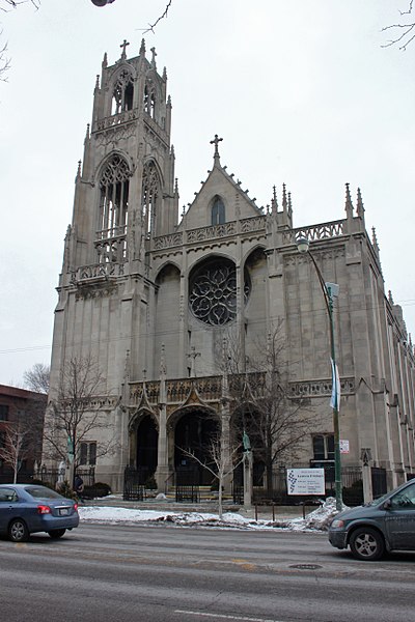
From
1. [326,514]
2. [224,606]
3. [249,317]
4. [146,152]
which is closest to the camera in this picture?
[224,606]

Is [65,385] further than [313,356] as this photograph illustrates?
Yes

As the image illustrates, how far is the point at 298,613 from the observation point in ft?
20.1

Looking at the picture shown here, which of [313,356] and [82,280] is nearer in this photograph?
[313,356]

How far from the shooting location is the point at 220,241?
122 ft

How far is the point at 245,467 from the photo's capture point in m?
24.1

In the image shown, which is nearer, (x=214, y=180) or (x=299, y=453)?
(x=299, y=453)

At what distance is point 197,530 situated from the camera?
17516mm

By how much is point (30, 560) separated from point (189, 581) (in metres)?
3.44

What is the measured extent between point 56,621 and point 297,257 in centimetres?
2873

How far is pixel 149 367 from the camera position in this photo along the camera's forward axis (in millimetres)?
37250

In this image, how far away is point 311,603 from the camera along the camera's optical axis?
6.60 meters

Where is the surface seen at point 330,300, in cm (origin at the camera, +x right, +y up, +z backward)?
(414, 37, -1886)

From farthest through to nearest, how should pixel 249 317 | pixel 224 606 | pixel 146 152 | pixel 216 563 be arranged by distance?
pixel 146 152 > pixel 249 317 > pixel 216 563 > pixel 224 606

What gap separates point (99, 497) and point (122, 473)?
2.45 m

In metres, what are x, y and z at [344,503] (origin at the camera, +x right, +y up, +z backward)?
(5.85, -8.19, -23.84)

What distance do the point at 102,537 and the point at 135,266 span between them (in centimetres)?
2493

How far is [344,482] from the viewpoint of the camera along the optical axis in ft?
87.0

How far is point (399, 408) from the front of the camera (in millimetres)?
34688

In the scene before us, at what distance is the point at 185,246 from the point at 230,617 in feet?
109

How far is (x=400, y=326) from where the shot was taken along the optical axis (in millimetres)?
54250

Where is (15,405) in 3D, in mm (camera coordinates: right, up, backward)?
(-18689, -9219, -54406)

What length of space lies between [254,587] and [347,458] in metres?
21.6
